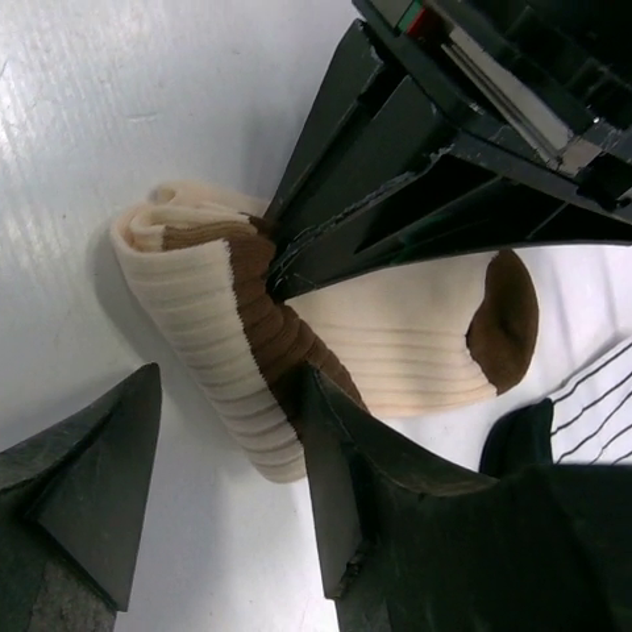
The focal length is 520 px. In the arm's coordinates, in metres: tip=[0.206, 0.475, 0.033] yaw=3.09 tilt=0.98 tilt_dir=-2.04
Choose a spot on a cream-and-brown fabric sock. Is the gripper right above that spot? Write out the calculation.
Cream-and-brown fabric sock: pixel (418, 339)
Spot straight below the gripper: (228, 377)
Gap right in the picture ≈ 0.094 m
Gap up in the picture ≈ 0.008 m
Picture right, in the arm's axes = (cos(yaw), sin(yaw)) = (cos(3.09), sin(3.09)) = (-0.999, 0.052)
Picture up, in the arm's axes = (-sin(yaw), cos(yaw)) = (-0.052, -0.999)
Move = gap right × picture right + gap up × picture up = 0.094 × (-0.999, 0.052) + 0.008 × (-0.052, -0.999) = (-0.094, -0.003) m
New position = tip + move = (0.206, 0.475) + (-0.094, -0.003) = (0.112, 0.472) m
Length of the move = √((-0.094)² + (-0.003)²) = 0.094 m
Lined up (within 0.02 m)? 0.094 ≥ 0.02, so no
